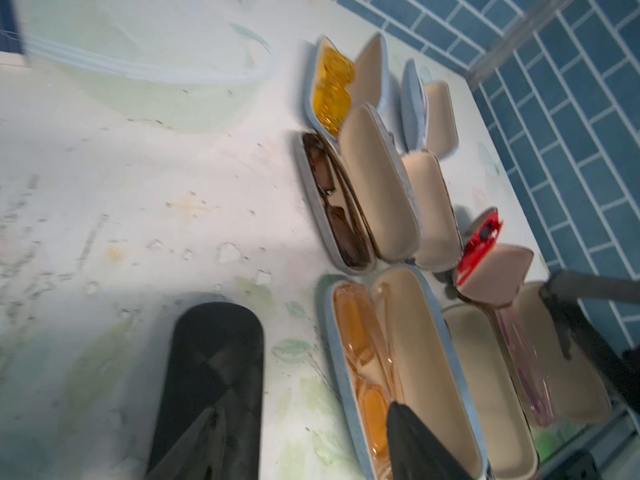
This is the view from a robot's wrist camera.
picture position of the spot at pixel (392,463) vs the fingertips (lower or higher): Lower
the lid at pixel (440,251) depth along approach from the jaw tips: 0.216 meters
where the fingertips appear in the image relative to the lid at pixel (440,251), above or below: Below
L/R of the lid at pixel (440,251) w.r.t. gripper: Right
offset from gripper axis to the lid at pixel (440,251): Right by 0.155 meters; down by 0.049 meters
